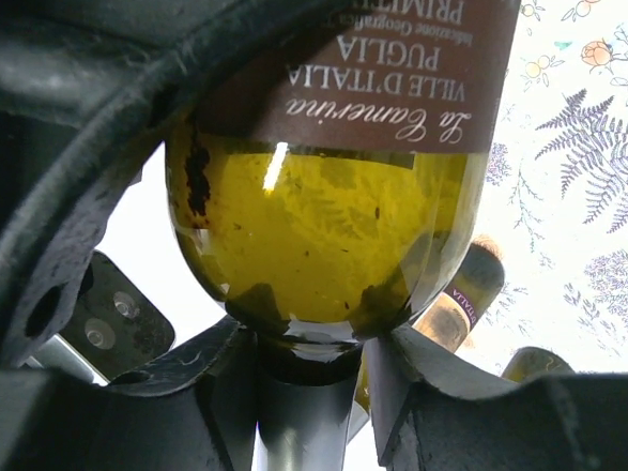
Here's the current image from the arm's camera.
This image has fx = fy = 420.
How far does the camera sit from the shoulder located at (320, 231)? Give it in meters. The depth is 0.080 meters.
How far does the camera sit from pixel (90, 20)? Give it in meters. The depth is 0.044 meters.
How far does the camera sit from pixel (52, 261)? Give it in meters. The depth is 0.050 meters.
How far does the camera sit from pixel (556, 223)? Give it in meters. The depth is 0.383 meters.
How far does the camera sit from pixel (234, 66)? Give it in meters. The depth is 0.049 meters.
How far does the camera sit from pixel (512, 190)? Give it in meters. The depth is 0.396 meters.
